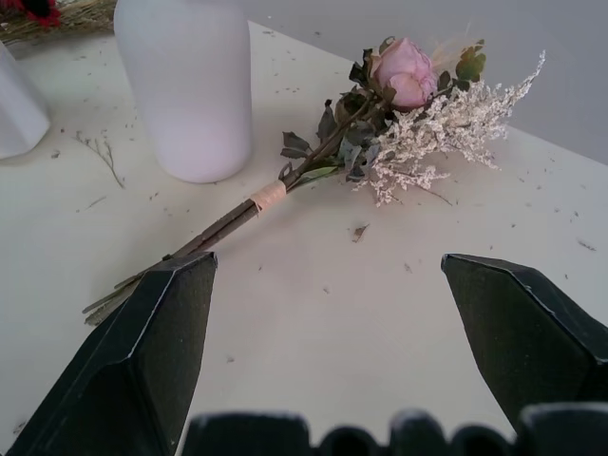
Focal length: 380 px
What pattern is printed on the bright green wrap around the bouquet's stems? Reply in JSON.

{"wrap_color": "pale pink or peach", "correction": "The wrap around the stems is not bright green, and no printed pattern is visible on it."}

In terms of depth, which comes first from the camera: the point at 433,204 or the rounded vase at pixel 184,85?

The rounded vase at pixel 184,85

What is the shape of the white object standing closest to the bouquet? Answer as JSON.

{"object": "white vessel", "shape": "roughly cylindrical with a rounded bottom edge"}

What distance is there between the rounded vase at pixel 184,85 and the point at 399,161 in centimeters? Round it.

14 centimeters

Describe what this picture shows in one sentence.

A small bouquet with a pink bloom and pale sprigs lies on a white surface strewn with plant bits, near smooth white vessels, with black gripper fingers in the foreground.

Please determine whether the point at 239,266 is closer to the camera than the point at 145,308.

No

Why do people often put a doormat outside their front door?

It lets people wipe dirt and water off their shoes before going inside.

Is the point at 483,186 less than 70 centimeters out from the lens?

Yes

